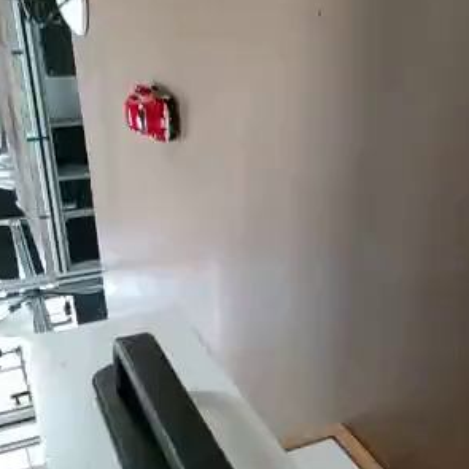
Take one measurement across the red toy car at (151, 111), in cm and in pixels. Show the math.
Physical size ~ 5.7 cm
Edge pixels: (151, 86), (151, 137)
Size in pixels = 137 - 86 = 51 px
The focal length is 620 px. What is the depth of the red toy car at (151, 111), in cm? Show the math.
Distance = focal length * physical size / size in pixels = 620 * 5.7 / 51 = 69.3 cm
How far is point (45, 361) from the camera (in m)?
0.245
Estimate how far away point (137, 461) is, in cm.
17.9
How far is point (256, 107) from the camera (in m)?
0.460
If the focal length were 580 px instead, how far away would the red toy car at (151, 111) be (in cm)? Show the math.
Distance = focal length * physical size / size in pixels = 580 * 5.7 / 51 = 64.8 cm
